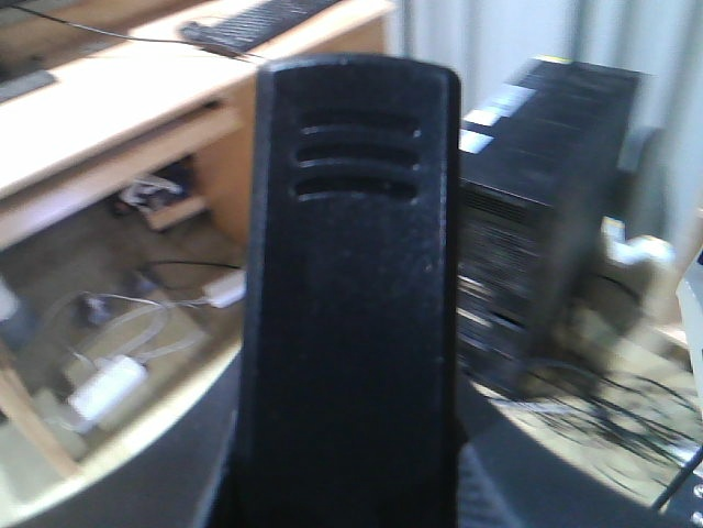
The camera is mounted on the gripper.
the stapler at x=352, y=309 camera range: 8.3 cm
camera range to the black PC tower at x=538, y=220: 92.7 cm
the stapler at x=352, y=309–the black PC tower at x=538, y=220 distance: 91.2 cm
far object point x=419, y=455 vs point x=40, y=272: point x=40, y=272
